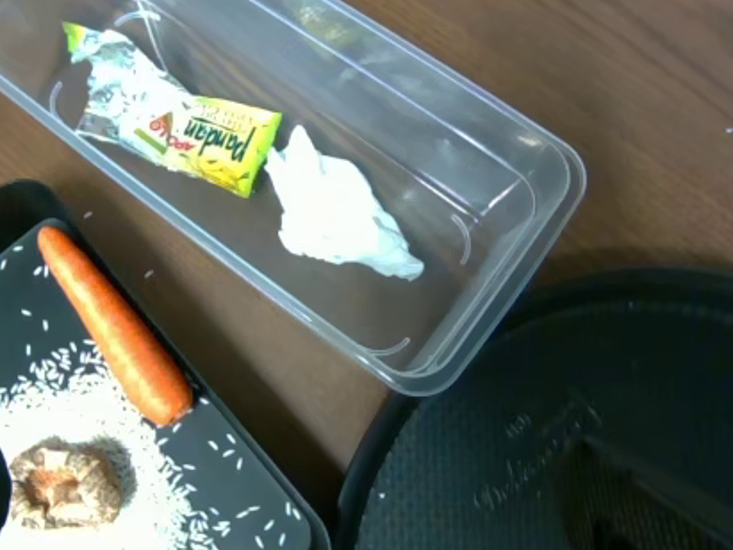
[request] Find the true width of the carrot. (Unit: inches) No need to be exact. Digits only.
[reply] 1
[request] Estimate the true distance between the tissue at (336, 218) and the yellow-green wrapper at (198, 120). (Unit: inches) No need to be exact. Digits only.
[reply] 4
